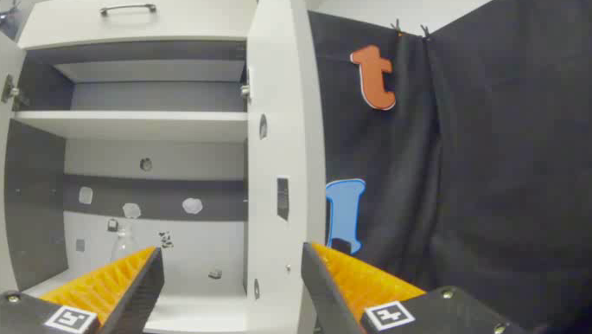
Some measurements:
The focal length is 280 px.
**Question:** How far is point (x=173, y=127) from me, looking through this camera?
**Answer:** 46.5 centimeters

**Question:** depth of point (x=13, y=201)
**Answer:** 32.5 centimeters

**Question:** Tell me how far into the scene point (x=92, y=235) sits, measured from the camera.
**Answer:** 56.6 centimeters

**Question:** Distance from camera to point (x=341, y=165): does it exceed 40 centimeters? Write 1 for yes and 0 for no.
**Answer:** 1

**Question:** Find the depth of point (x=305, y=54).
**Answer:** 20.7 centimeters

**Question:** Range to point (x=93, y=80)?
**Answer:** 54.4 centimeters

**Question:** Please report the distance between the lens and point (x=44, y=224).
**Answer:** 43.5 centimeters

